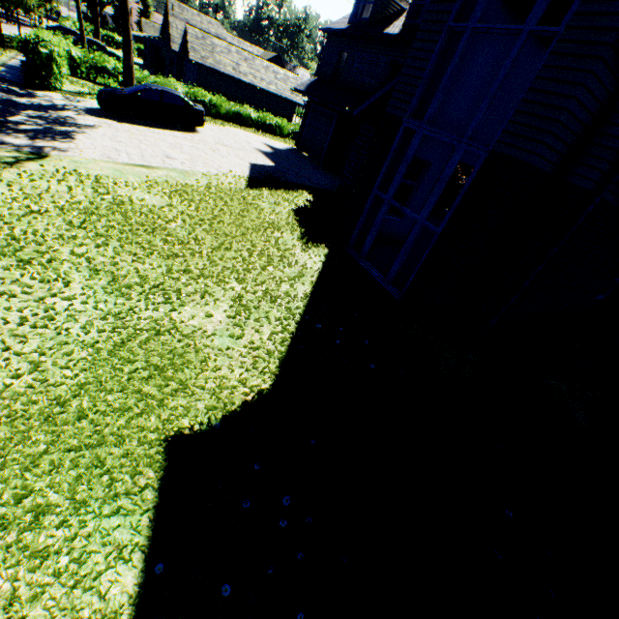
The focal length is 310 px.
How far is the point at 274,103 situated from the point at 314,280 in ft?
103

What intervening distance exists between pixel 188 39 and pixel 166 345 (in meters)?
33.0

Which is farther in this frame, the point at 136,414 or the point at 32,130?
the point at 32,130

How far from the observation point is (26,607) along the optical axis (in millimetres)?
2557

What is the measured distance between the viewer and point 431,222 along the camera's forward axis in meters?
17.4

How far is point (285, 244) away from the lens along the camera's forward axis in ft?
29.5

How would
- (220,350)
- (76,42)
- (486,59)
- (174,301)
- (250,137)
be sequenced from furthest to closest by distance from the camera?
(76,42), (250,137), (486,59), (174,301), (220,350)

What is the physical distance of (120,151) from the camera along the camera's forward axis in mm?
11445

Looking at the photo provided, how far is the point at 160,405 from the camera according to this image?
13.9 feet

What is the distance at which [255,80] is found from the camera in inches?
1168

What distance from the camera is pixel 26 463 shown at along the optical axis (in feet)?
10.9

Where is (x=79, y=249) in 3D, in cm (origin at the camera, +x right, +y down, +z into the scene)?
(-487, -128, 656)

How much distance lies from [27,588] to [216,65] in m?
35.1

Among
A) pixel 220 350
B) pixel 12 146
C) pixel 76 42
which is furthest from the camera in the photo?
pixel 76 42

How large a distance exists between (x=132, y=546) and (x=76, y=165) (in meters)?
10.9

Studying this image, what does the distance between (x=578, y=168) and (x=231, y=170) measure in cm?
1114

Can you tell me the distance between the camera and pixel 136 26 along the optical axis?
64.6m

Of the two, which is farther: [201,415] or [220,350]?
[220,350]

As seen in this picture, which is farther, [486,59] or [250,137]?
[250,137]

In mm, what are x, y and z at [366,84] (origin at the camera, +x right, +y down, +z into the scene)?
(3096, -12306, 16938)

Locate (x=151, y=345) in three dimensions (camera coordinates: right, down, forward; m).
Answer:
(-2.55, 0.59, 5.00)

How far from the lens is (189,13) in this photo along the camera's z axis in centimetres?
3478

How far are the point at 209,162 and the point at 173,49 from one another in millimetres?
30685
